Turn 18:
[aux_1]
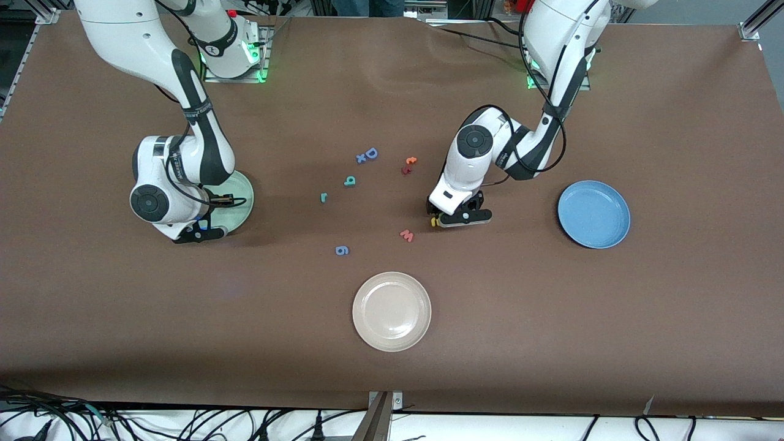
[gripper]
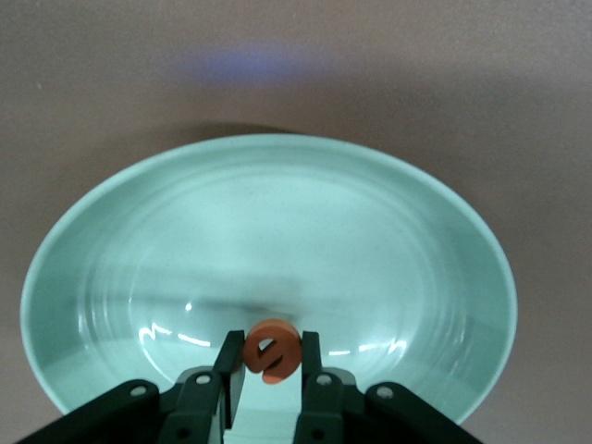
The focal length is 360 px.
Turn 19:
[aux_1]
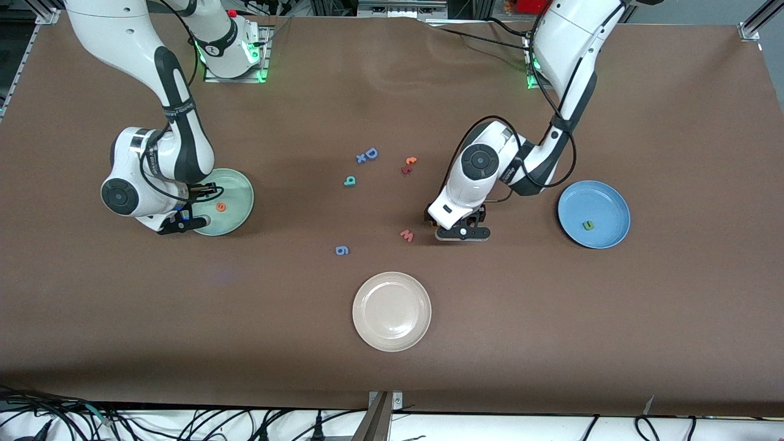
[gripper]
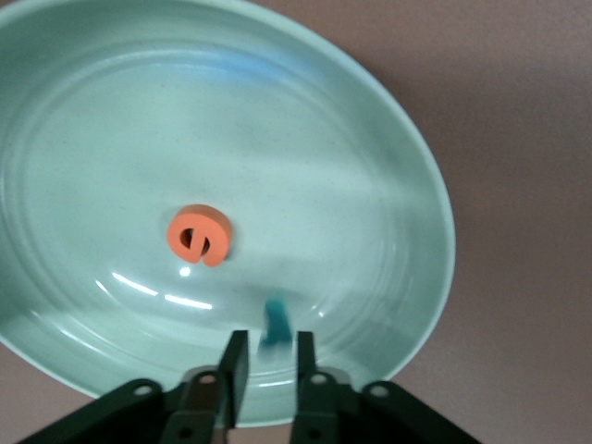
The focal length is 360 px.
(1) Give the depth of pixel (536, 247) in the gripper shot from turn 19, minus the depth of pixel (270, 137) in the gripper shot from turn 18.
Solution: 5.0 centimetres
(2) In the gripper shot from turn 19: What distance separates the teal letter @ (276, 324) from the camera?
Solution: 17.7 centimetres
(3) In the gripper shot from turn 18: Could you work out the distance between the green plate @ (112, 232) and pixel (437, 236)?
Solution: 12.4 centimetres
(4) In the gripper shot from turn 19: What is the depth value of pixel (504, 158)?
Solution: 13.4 centimetres
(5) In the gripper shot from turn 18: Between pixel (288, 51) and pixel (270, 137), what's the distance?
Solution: 3.5 centimetres
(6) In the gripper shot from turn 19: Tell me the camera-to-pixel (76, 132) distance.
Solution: 13.1 centimetres
